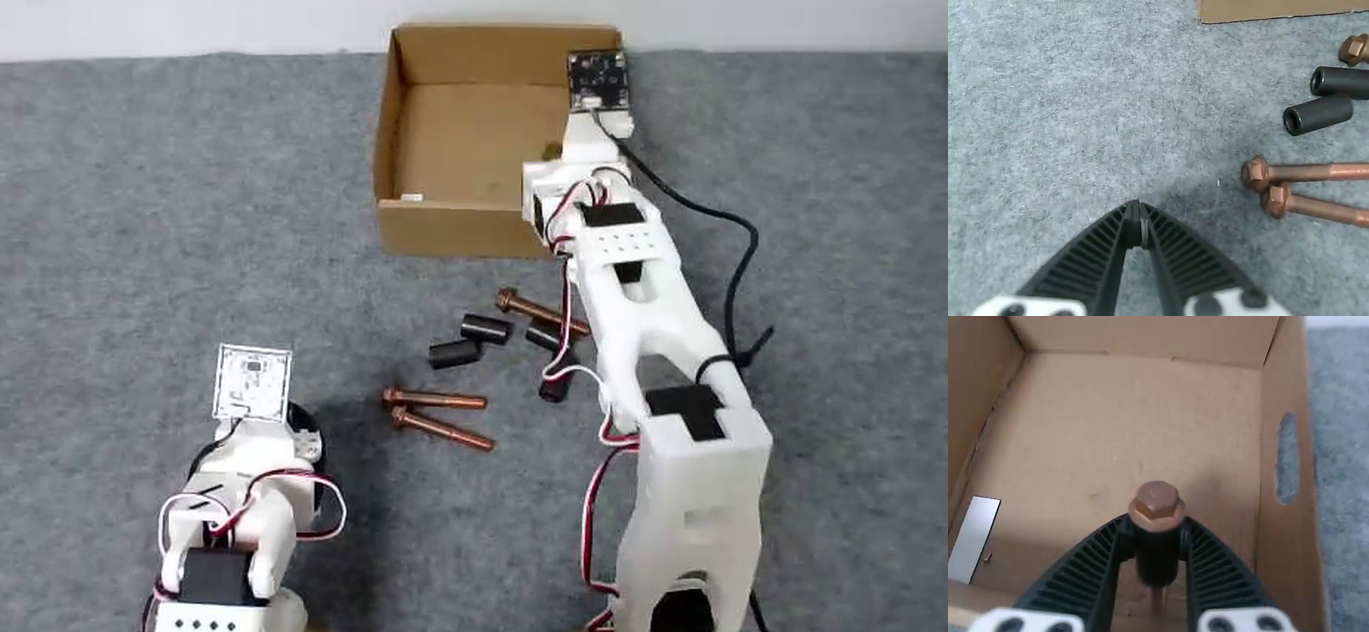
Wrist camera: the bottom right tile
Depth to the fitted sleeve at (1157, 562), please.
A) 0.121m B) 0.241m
A) 0.121m
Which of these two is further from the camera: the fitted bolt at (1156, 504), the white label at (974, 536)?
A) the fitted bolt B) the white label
B) the white label
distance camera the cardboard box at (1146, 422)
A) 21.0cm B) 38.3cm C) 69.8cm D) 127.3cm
A) 21.0cm
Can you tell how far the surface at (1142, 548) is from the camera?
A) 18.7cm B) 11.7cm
B) 11.7cm
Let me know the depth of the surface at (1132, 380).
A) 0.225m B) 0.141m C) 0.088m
A) 0.225m
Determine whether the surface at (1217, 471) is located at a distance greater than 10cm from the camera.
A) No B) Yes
B) Yes
